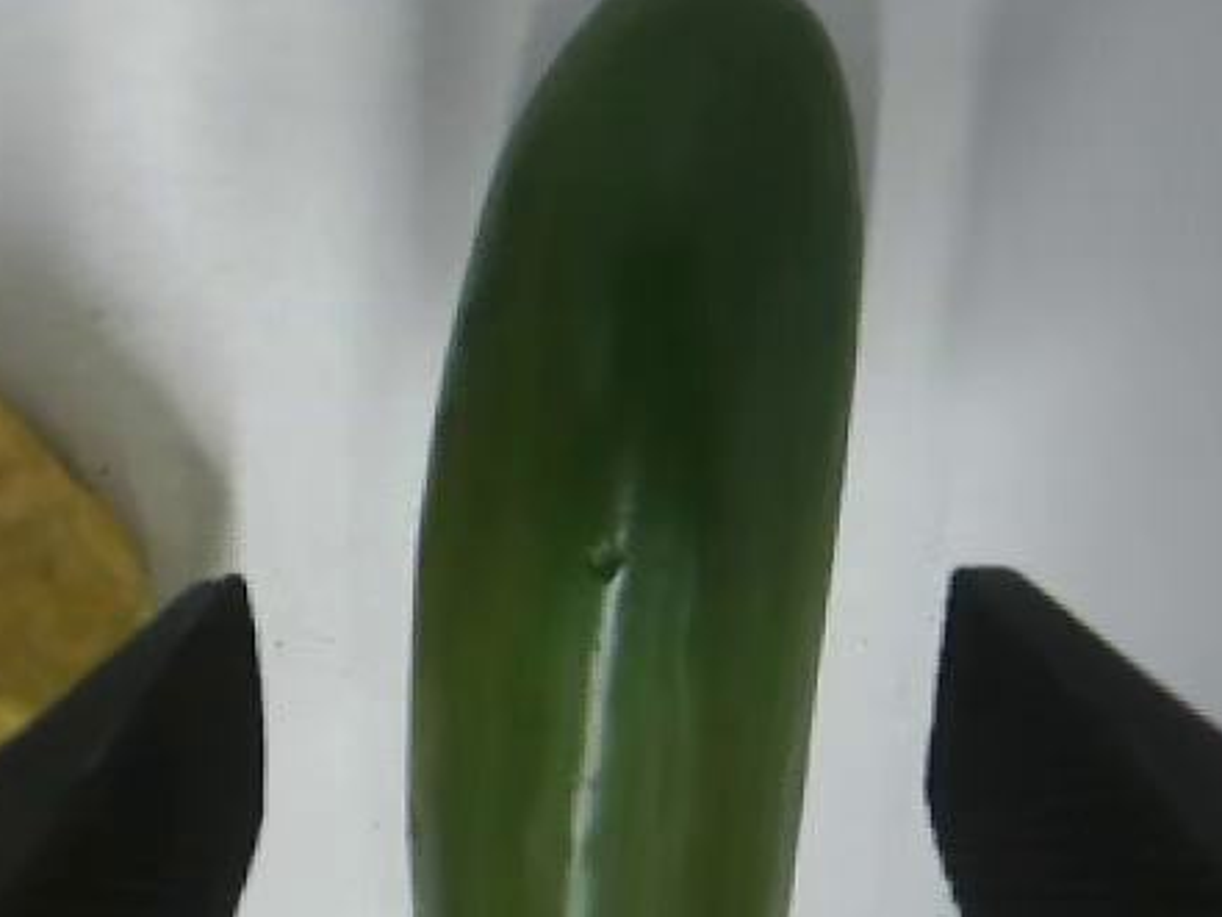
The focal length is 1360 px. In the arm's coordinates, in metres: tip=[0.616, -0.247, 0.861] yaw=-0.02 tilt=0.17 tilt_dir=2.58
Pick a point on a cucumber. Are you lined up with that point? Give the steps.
Cucumber: pixel (647, 491)
Where the gripper would land: (613, 591)
Gap right in the picture ~ 0.003 m
Gap up in the picture ~ 0.009 m
Picture right, in the arm's axes = (cos(yaw), sin(yaw)) = (cos(-0.02), sin(-0.02)) = (1.000, -0.020)
Picture up, in the arm's axes = (-sin(yaw), cos(yaw)) = (0.020, 1.000)
Move = gap right * picture right + gap up * picture up = 0.003 * (1.000, -0.020) + 0.009 * (0.020, 1.000) = (0.003, 0.009) m
Target = tip + move = (0.616, -0.247) + (0.003, 0.009) = (0.619, -0.238) m
Length of the move = sqrt(0.003**2 + 0.009**2) = 0.009 m
Lined up (within 0.02 m)? 0.009 < 0.02, so yes
